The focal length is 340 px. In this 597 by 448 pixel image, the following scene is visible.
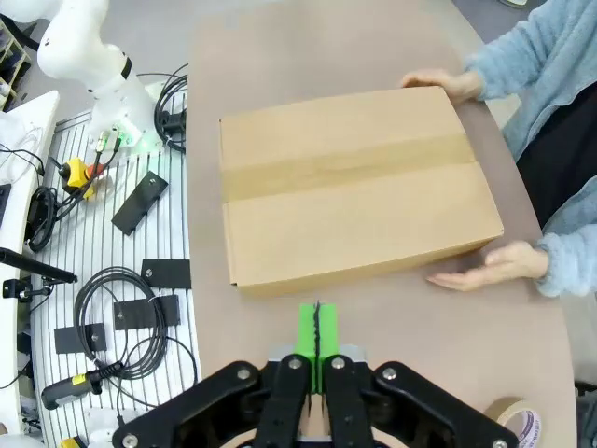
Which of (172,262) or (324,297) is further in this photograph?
(172,262)

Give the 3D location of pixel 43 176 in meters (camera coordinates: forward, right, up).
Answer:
(0.727, -0.716, 0.158)

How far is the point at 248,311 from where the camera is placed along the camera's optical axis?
46.9cm

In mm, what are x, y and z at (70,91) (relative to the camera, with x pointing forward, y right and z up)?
(1857, -1665, 1037)

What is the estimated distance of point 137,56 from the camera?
189.2 centimetres

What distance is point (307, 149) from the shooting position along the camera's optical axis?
43.2 centimetres

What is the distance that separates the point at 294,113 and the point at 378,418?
1.408ft

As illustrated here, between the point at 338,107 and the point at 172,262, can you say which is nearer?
the point at 338,107

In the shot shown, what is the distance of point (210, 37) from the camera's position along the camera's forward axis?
0.666m

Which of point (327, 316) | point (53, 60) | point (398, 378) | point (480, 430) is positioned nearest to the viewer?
point (480, 430)

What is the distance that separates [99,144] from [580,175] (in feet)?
3.305

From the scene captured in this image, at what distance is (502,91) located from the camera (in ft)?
1.659

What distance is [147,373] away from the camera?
1.892 feet

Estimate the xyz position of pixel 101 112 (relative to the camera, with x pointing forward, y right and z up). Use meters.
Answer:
(0.650, -0.465, 0.284)

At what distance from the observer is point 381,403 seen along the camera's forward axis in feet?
0.310

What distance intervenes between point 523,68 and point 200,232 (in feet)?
2.172

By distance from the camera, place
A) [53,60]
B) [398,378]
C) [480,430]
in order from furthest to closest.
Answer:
1. [53,60]
2. [398,378]
3. [480,430]

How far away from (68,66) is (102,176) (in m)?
0.347

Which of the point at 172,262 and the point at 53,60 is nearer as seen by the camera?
the point at 53,60

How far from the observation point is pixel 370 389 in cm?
9.6

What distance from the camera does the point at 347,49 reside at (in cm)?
62.3

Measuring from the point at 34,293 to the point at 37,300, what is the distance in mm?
75

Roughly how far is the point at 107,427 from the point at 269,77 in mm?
792
